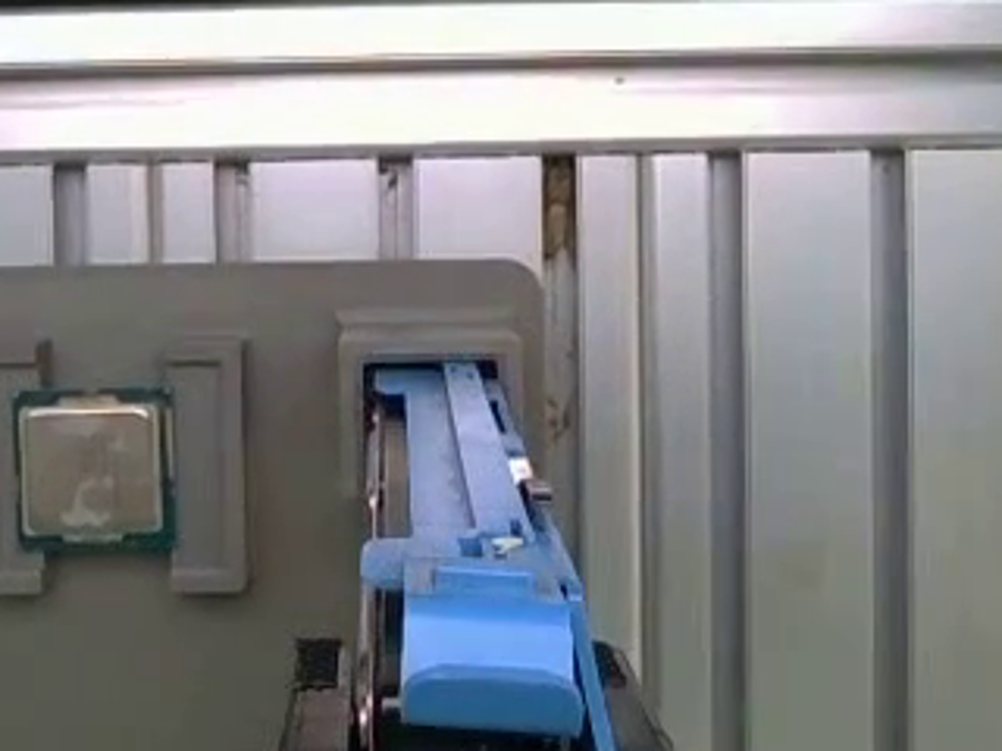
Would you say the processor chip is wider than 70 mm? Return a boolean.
False
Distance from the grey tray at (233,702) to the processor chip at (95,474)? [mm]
I'd say 66 mm.
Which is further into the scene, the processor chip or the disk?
The processor chip is more distant.
